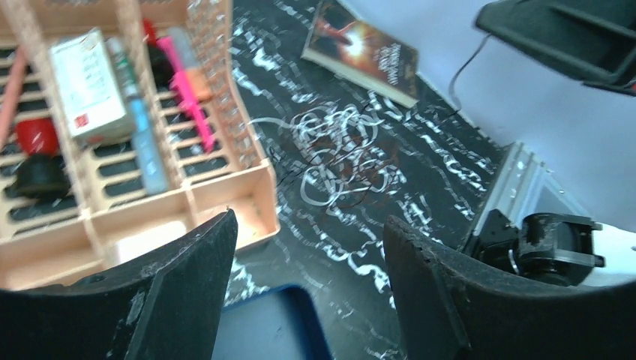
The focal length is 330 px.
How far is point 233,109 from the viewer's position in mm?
370

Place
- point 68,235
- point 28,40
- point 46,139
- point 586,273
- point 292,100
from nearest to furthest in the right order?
point 68,235
point 28,40
point 46,139
point 586,273
point 292,100

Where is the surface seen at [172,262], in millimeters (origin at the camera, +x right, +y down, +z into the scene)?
(-39, 22, 91)

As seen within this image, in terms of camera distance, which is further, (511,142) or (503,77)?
(511,142)

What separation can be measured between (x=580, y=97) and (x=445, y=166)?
24.3cm

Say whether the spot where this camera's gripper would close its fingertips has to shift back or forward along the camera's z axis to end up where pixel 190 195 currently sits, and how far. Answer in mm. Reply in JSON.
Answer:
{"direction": "forward", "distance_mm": 141}

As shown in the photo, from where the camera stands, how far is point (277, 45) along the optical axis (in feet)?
1.69

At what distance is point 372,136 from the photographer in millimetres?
514

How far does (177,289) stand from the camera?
0.291ft

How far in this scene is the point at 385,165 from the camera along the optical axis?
1.649 feet

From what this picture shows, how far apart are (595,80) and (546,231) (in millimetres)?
266

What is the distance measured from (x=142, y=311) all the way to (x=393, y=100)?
551 mm

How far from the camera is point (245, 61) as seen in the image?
1.572 feet

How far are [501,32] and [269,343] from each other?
34.4cm

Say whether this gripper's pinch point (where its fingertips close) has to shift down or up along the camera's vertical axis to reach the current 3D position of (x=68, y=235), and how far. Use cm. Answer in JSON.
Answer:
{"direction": "down", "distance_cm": 2.6}

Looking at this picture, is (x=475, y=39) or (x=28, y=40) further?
(x=475, y=39)

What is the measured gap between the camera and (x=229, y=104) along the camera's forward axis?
0.37 m

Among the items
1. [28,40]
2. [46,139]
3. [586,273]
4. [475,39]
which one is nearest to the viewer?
[28,40]

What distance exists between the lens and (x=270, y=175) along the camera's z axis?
12.92 inches

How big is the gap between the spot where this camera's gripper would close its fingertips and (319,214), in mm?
282

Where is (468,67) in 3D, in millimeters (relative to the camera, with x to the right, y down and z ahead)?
(289, -213, 596)

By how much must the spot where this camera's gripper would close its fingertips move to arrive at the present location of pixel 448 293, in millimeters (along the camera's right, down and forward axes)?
(36, 10, -69)

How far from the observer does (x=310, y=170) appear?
449mm

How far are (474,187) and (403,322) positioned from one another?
1.661 ft

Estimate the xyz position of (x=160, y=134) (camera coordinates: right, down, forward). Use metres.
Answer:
(-0.168, -0.054, 0.356)

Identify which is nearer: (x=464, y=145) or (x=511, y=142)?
(x=464, y=145)

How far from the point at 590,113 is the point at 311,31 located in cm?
48.5
